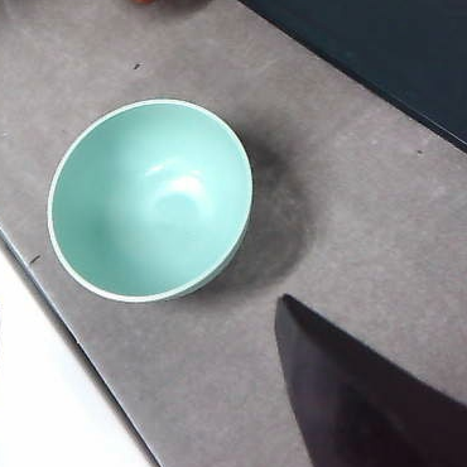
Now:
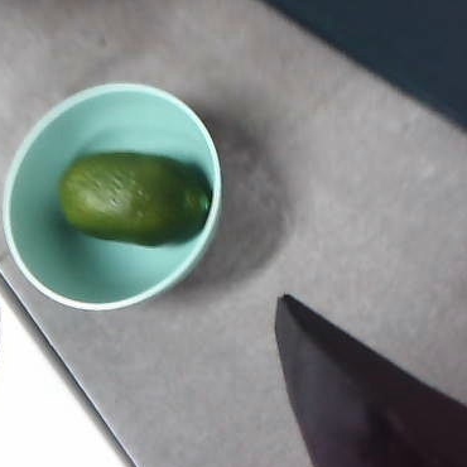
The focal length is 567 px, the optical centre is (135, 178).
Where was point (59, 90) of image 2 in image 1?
[95, 107]
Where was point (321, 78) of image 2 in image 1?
[341, 105]
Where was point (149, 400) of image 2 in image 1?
[172, 397]
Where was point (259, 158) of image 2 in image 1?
[281, 175]
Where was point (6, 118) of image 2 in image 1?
[43, 131]
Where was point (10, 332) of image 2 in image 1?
[40, 330]
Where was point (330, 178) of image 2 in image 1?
[348, 195]
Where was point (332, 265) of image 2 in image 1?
[349, 275]
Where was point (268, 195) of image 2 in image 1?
[289, 209]
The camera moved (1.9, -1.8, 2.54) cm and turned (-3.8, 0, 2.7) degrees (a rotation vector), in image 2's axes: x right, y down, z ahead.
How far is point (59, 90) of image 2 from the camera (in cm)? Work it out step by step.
Match in image 1: (95, 107)
Lens distortion: small
Corrected for the turn = (95, 107) rotated by (3.8, 0, -2.7) degrees = (90, 70)
Disparity in x = 90 - 59 = 31 px
Pixels from centre = 90 - 135 = -45 px
Depth = (focal length × move right - pixels from centre × move ahead) / disparity = (567 × 1.9 - (-45) × 2.54) / 31 = (1077.3 - (-114.3)) / 31 = 1191.6 / 31 = 38.4 cm
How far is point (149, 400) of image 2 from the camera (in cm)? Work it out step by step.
Match in image 1: (172, 397)
Lens distortion: small
Corrected for the turn = (172, 397) rotated by (3.8, 0, -2.7) degrees = (180, 353)
Disparity in y = 353 - 400 = -47 px
Pixels from centre = 353 - 178 = 175 px
Depth = (focal length × move down - pixels from centre × move ahead) / disparity = (567 × (-1.8) - 175 × 2.54) / (-47) = (-1020.6 - 444.5) / (-47) = -1465.1 / (-47) = 31.2 cm
